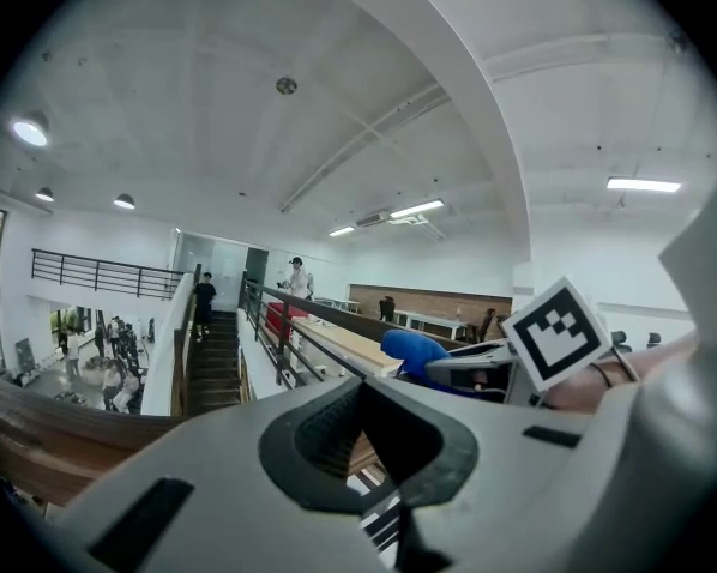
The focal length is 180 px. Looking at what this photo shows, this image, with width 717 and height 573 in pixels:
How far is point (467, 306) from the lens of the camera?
3.827 meters

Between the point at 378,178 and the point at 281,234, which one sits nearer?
the point at 378,178

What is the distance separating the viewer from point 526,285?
269.6cm

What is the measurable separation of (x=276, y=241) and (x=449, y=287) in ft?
17.470

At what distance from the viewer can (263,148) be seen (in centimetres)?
274.7

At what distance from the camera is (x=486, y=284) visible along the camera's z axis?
11.529ft

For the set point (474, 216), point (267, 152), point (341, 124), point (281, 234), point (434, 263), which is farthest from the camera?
point (281, 234)

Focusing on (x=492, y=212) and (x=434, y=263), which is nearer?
(x=492, y=212)

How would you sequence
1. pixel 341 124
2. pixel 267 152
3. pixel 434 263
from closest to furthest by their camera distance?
pixel 341 124 → pixel 267 152 → pixel 434 263

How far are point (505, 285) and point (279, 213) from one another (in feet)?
21.382

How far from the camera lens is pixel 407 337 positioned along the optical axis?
10.17 inches

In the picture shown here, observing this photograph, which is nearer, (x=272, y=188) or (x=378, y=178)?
(x=378, y=178)

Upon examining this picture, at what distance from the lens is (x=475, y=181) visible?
2640 mm

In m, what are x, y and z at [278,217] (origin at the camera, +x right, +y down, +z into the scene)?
(-2.600, -2.248, 5.411)

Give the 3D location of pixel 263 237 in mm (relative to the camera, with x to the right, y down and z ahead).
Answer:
(-3031, -1544, 5269)

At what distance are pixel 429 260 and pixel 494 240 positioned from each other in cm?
170.5

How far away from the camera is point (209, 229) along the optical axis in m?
4.273

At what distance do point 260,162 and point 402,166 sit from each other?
2952 millimetres

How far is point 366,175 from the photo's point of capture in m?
3.315

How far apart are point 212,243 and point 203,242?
14.18 inches

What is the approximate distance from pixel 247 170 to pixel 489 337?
6.643 metres

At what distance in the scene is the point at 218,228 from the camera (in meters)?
4.433

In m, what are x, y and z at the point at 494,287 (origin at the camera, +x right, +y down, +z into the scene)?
(2.946, 0.014, 3.369)
